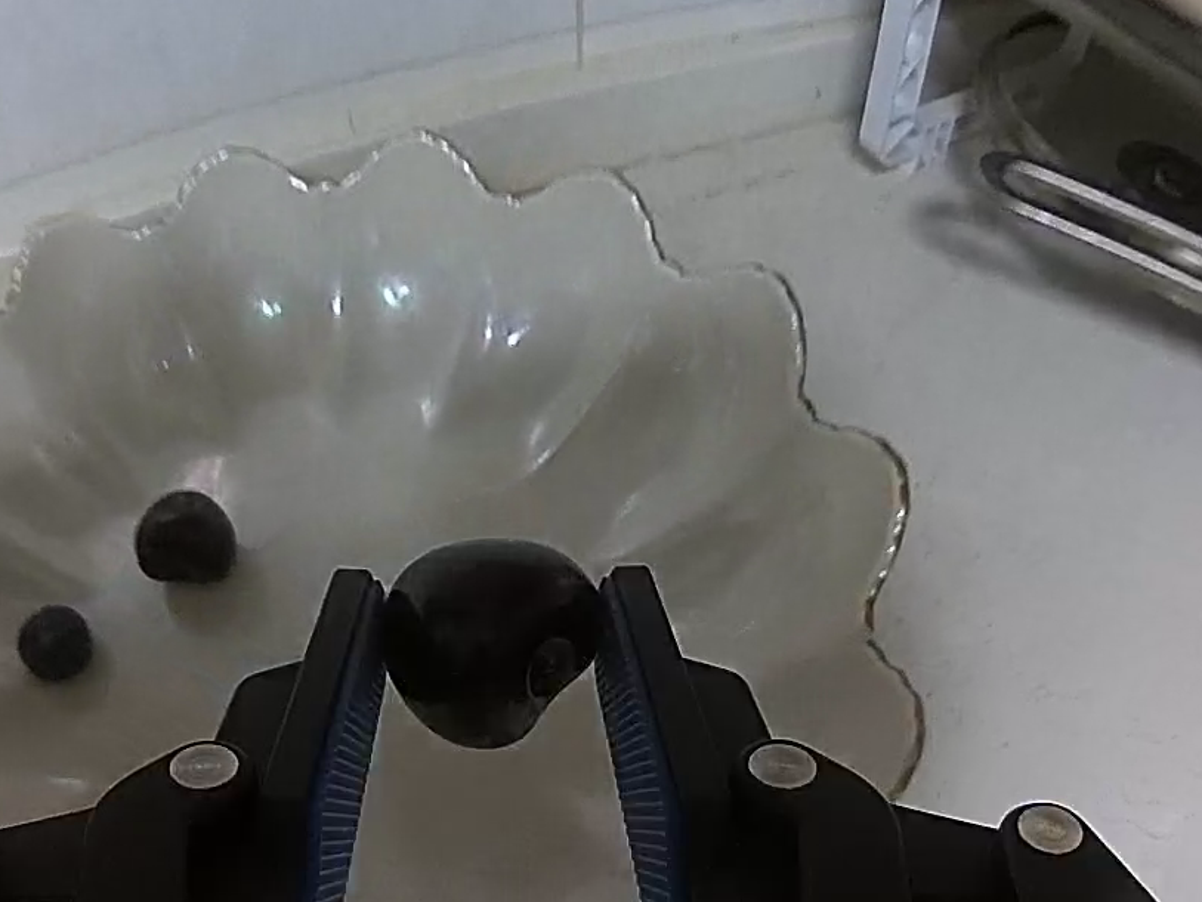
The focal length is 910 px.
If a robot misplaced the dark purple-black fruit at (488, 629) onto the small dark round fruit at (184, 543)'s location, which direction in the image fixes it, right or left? right
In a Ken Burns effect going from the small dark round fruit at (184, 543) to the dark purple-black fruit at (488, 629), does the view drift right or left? right
